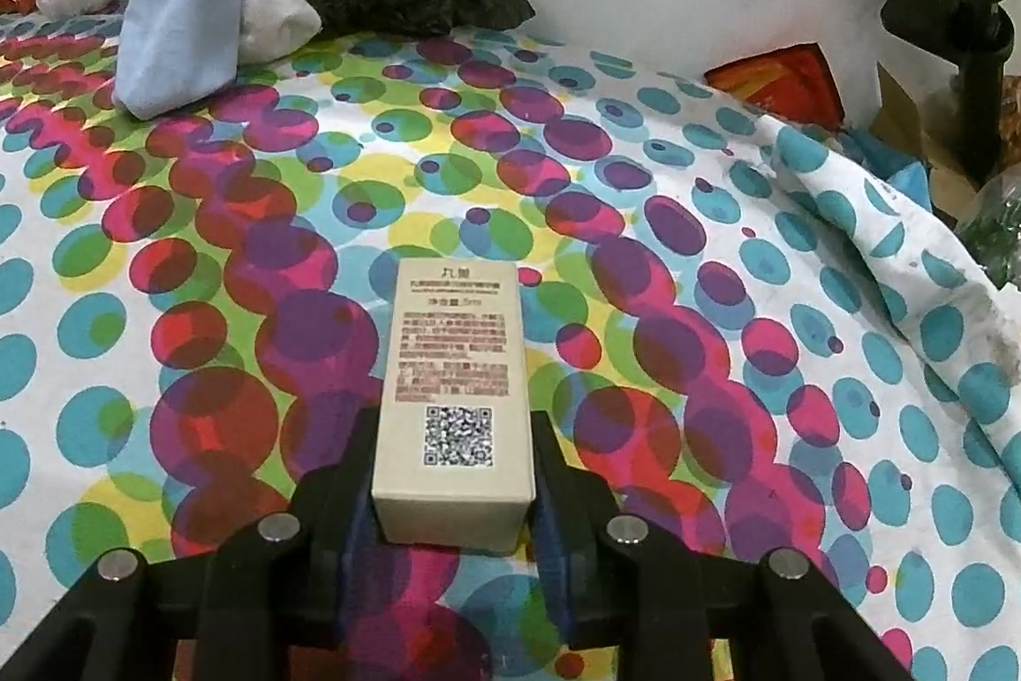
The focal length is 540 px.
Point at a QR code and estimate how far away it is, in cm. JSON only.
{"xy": [457, 433], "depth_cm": 9.9}
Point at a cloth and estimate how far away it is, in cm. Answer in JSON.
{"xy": [177, 58], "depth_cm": 19.1}
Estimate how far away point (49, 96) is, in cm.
21.4
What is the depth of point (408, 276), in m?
0.124
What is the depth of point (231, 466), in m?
0.119
